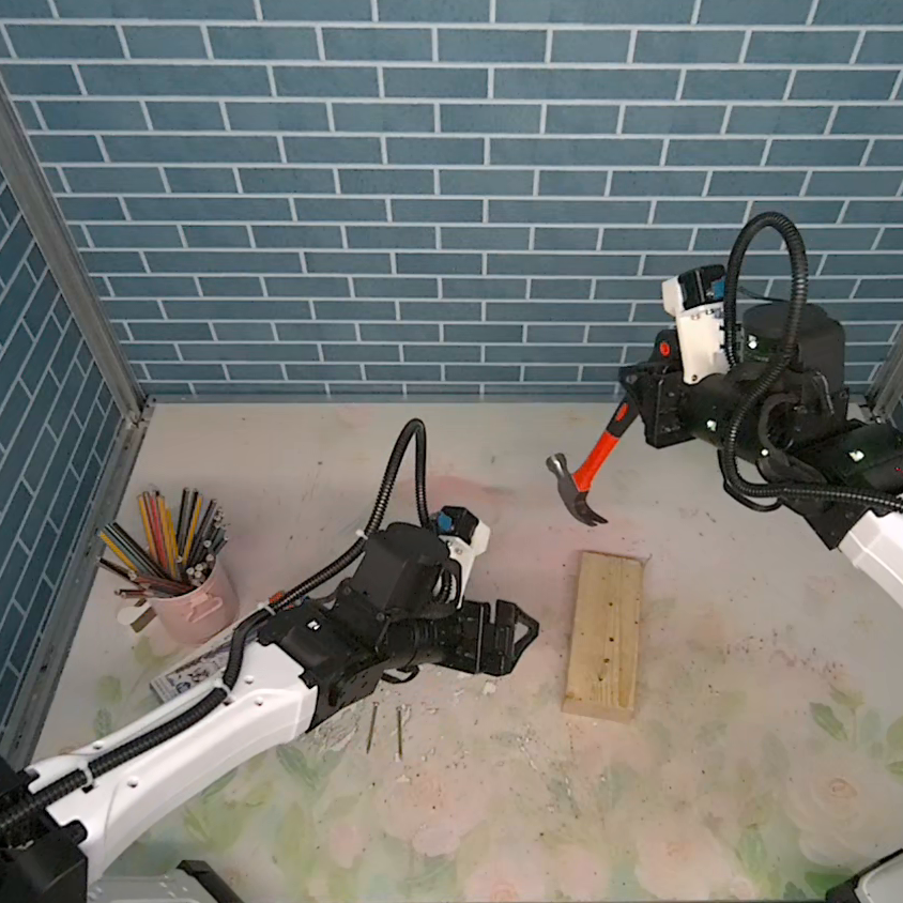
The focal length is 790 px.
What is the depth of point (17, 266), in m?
0.976
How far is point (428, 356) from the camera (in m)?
1.208
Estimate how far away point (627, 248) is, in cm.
106.5
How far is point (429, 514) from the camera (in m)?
0.730
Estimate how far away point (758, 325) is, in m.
0.551
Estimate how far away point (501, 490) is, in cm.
112.1
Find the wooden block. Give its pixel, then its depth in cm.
(601, 679), 89.8 cm
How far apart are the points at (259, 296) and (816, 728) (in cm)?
91.6
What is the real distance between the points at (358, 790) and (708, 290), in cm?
62.7
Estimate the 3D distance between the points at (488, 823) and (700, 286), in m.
0.586
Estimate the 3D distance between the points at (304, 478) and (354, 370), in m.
0.206
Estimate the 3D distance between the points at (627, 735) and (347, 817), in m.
0.324
